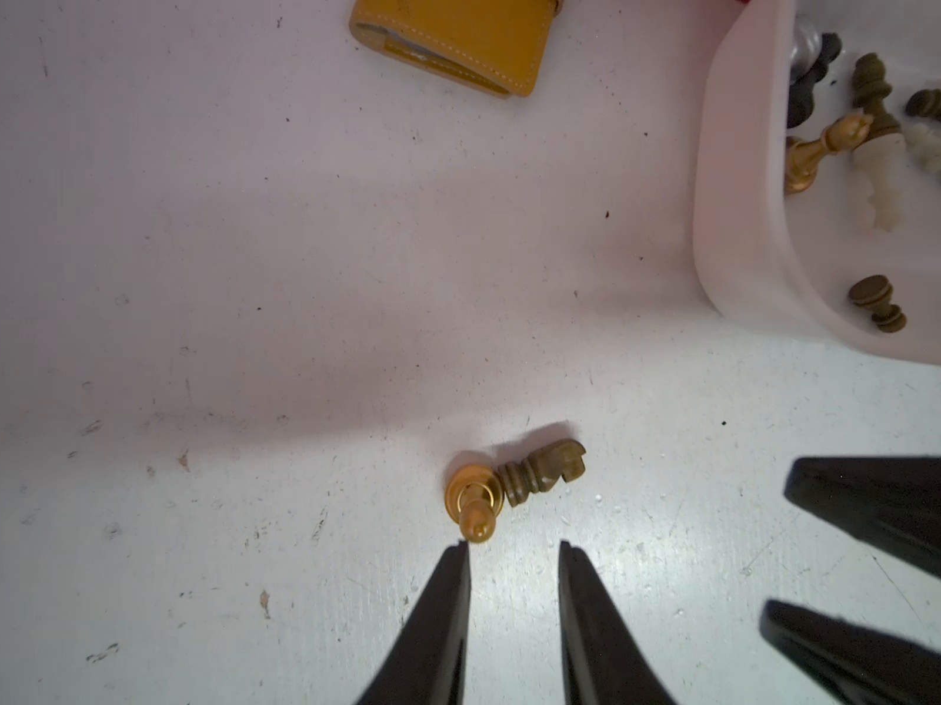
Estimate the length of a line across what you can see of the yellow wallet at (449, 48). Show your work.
True size ≈ 7.4 cm
Edges: (371, 48), (544, 48)
Apparent size = 544 - 371 = 173 px
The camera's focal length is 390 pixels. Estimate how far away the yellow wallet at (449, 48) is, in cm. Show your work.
Depth = focal length * true size / apparent size = 390 * 7.4 / 173 = 16.7 cm
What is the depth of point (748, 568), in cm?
19.1
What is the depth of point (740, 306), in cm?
16.0
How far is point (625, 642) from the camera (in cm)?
6.5
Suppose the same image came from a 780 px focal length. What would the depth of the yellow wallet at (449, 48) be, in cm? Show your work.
Depth = focal length * true size / apparent size = 780 * 7.4 / 173 = 33.4 cm
